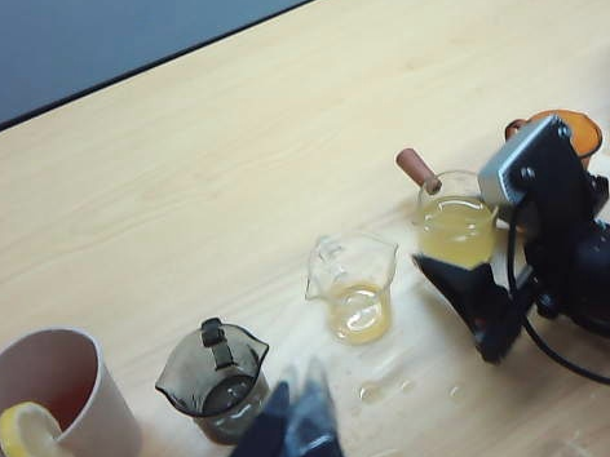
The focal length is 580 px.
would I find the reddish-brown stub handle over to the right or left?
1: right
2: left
1
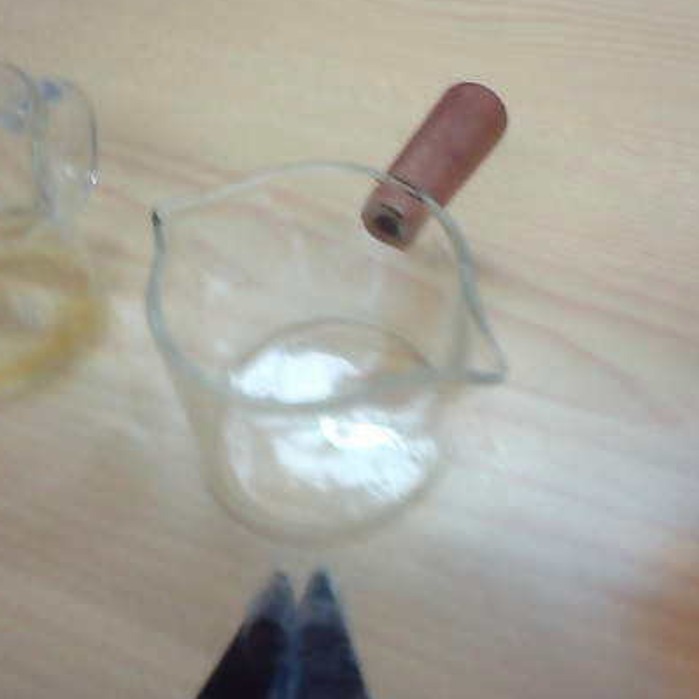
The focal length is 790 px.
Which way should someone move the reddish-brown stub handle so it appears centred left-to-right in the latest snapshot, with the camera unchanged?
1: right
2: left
2
